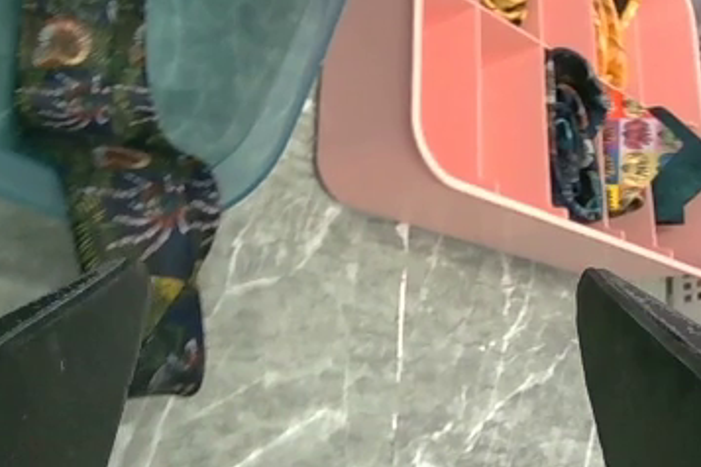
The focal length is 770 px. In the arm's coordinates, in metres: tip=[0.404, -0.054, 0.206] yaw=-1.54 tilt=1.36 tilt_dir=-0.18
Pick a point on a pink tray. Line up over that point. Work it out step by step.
Pink tray: pixel (423, 163)
Spot straight below the gripper: (5, 375)
Gap right in the picture ≈ 0.127 m
Gap up in the picture ≈ 0.098 m
Picture right, in the arm's axes = (cos(yaw), sin(yaw)) = (cos(-1.54), sin(-1.54)) = (0.031, -1.000)
Picture up, in the arm's axes = (-sin(yaw), cos(yaw)) = (1.000, 0.031)
Move = gap right × picture right + gap up × picture up = 0.127 × (0.031, -1.000) + 0.098 × (1.000, 0.031) = (0.102, -0.124) m
Goal = tip + move = (0.404, -0.054) + (0.102, -0.124) = (0.506, -0.178) m
Length of the move = √(0.102² + (-0.124)²) = 0.161 m
Lined up before the move (within 0.02 m)? 0.161 ≥ 0.02, so no
